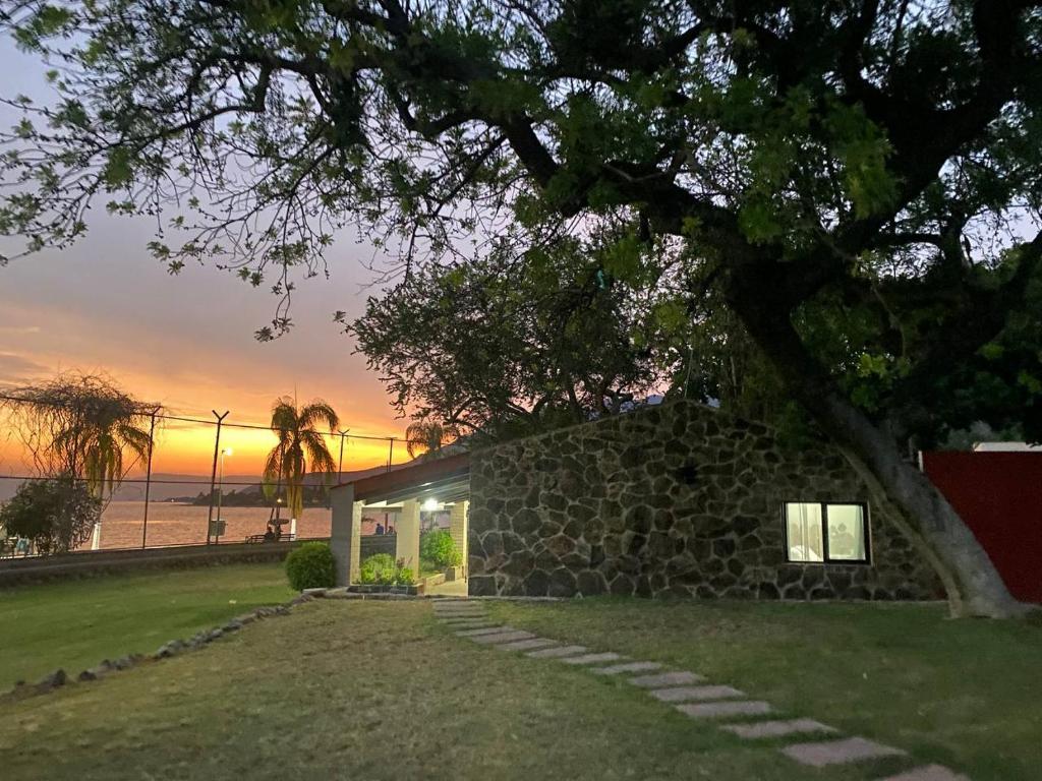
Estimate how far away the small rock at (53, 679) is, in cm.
705.5
